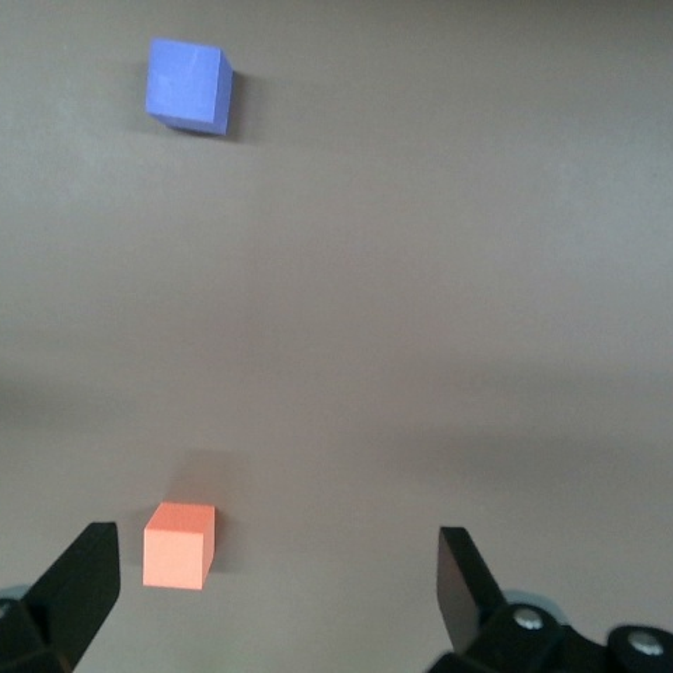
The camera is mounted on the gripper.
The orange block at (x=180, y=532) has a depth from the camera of fifty-four centimetres.
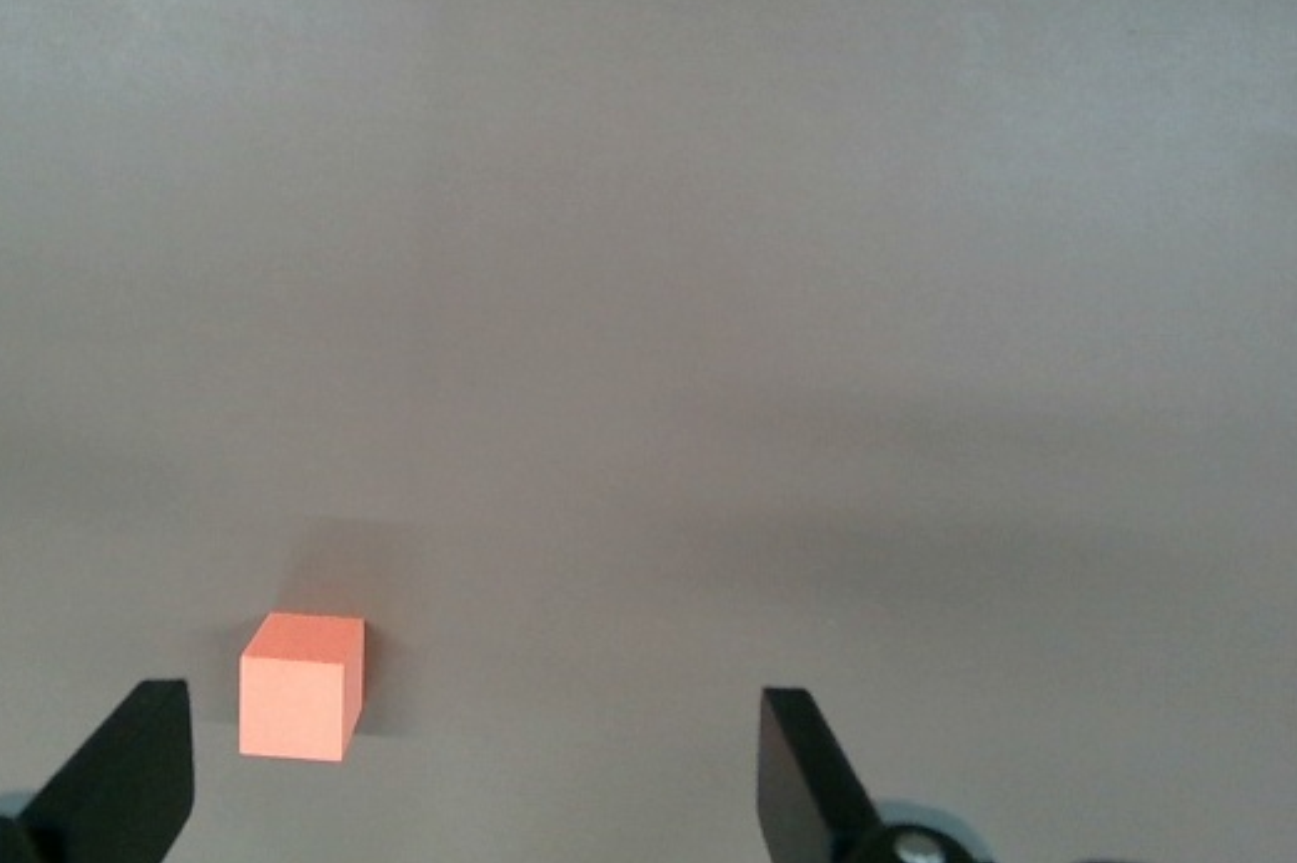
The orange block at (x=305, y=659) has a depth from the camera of fifty-six centimetres.
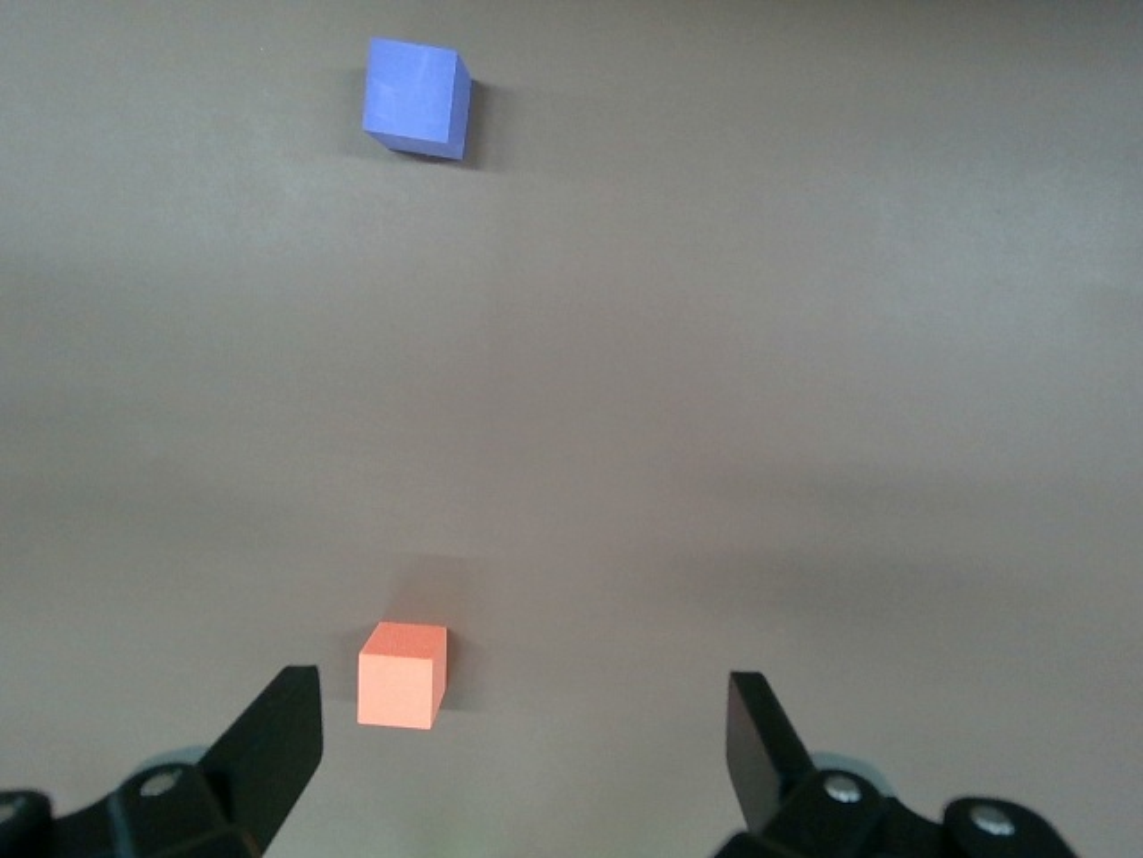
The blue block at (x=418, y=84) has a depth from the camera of forty-six centimetres.
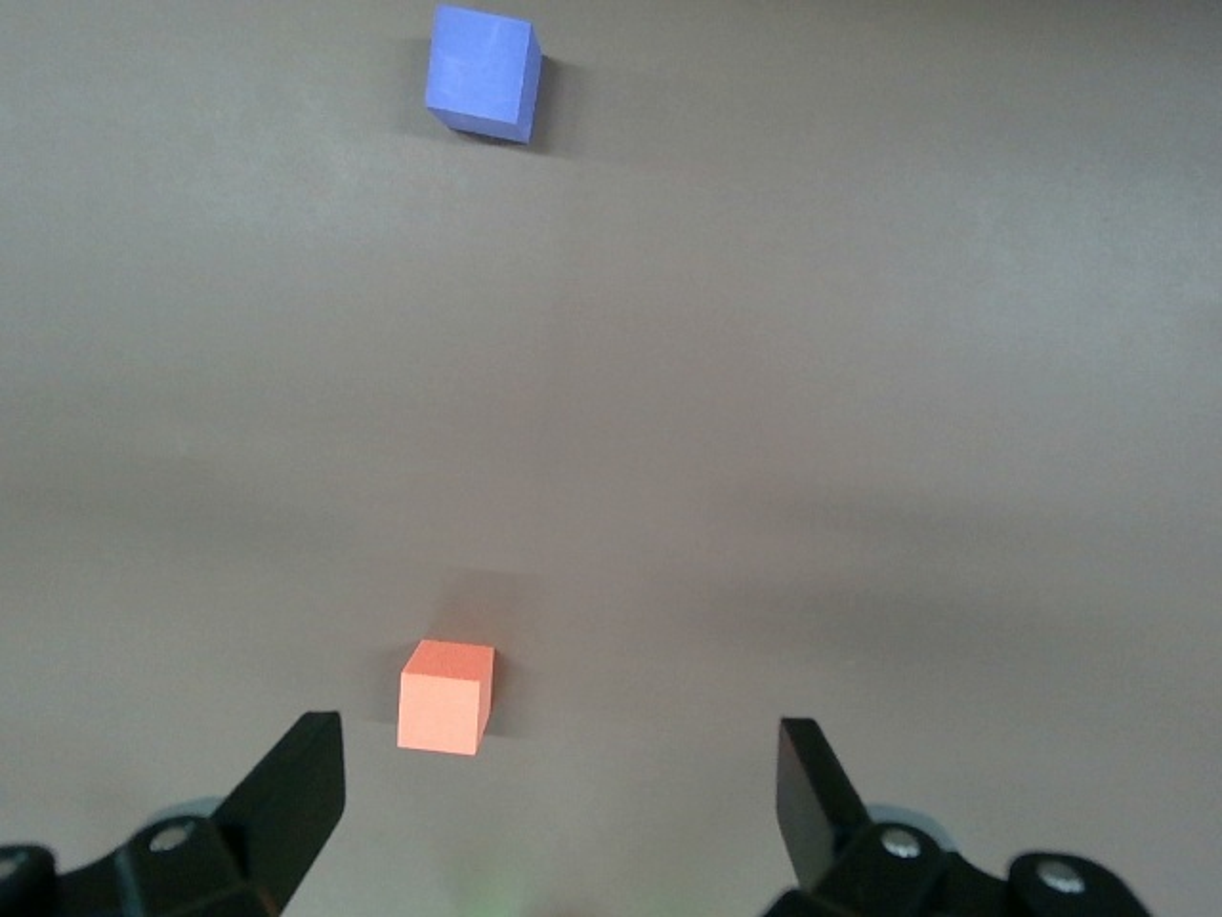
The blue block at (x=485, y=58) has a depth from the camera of forty-five centimetres.
